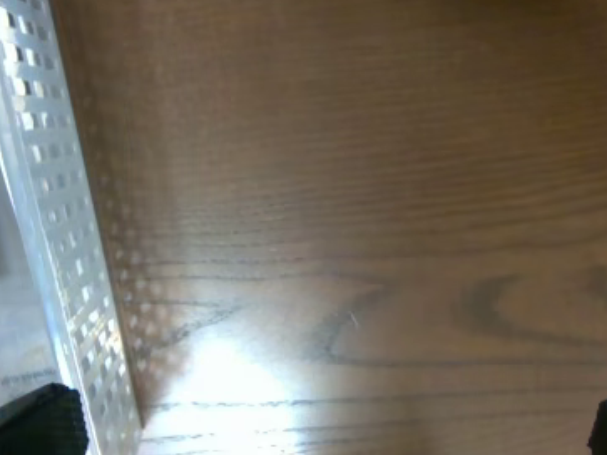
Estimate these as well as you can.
camera range to the spot at pixel (226, 20)	28.1 centimeters
more distant: the spot at pixel (62, 107) or the spot at pixel (437, 337)	the spot at pixel (437, 337)
measured depth of the spot at pixel (181, 342)	31.5 centimeters
